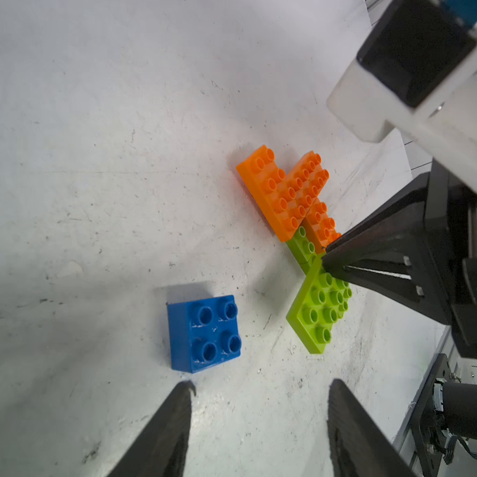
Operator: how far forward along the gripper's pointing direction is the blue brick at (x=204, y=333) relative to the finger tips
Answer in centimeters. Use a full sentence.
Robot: The approach-axis offset between the TCP and the blue brick at (x=204, y=333) is 3.8 cm.
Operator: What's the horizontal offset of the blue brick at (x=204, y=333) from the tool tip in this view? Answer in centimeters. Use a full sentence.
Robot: Compared with the fingertips, the blue brick at (x=204, y=333) sits off to the side by 2.0 cm to the left.
